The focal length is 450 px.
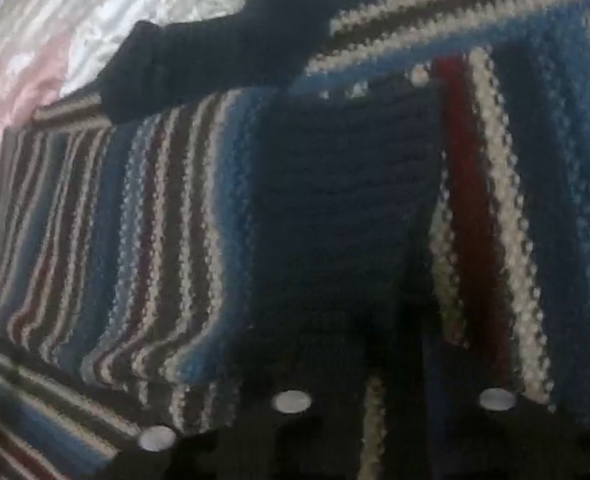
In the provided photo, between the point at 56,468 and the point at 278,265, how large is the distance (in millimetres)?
211

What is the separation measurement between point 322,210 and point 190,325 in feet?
0.238

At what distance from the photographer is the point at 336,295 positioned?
13.1 centimetres

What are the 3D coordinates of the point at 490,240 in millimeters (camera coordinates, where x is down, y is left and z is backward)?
(1, -53, -114)

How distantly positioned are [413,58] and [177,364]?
0.144 m

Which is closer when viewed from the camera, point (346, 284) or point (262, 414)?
point (262, 414)

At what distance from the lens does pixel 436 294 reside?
0.399 feet

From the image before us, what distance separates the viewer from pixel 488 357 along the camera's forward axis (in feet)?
0.355

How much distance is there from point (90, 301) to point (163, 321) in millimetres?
66

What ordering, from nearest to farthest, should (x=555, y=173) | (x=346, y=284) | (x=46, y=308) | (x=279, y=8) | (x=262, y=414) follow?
(x=262, y=414) < (x=555, y=173) < (x=346, y=284) < (x=279, y=8) < (x=46, y=308)

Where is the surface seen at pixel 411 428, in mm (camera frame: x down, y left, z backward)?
(54, -30, -115)

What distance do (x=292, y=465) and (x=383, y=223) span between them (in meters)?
0.079

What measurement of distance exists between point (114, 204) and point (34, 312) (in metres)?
0.110

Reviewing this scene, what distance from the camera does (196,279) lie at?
0.570ft

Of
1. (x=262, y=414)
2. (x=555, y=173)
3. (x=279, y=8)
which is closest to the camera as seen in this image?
(x=262, y=414)

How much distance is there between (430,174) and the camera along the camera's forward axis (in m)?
0.126

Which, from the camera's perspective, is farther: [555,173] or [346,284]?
[346,284]

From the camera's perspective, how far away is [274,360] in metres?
0.141

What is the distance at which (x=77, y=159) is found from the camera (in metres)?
0.262

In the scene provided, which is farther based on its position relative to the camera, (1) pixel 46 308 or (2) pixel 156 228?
(1) pixel 46 308

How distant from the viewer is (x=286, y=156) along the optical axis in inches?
6.12

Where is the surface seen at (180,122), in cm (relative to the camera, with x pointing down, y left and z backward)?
(-5.2, 5.4, -19.6)

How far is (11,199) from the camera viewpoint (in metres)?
0.319
